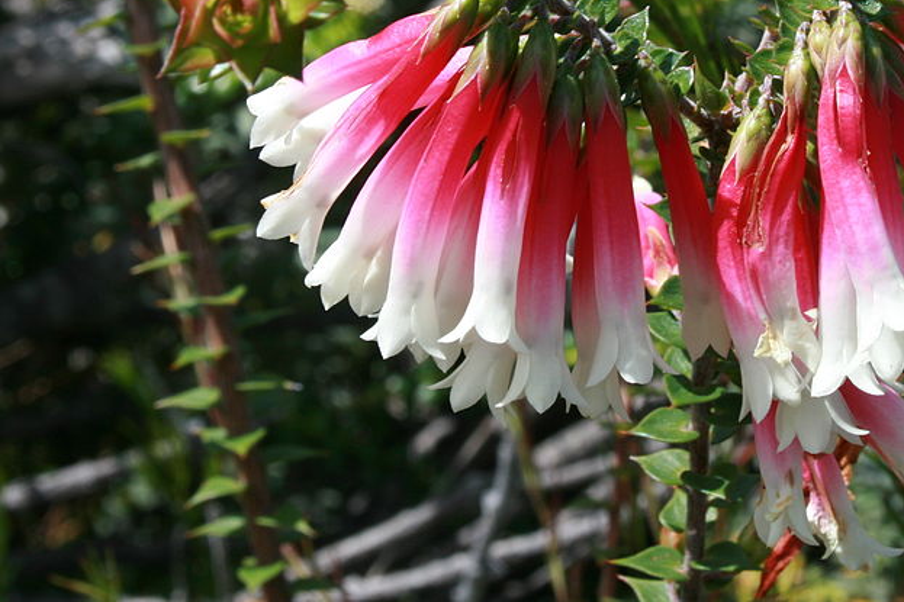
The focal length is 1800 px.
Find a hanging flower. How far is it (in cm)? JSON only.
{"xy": [607, 251], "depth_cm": 13.5}
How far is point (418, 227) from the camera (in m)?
0.133
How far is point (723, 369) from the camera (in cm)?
14.5
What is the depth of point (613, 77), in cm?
13.2
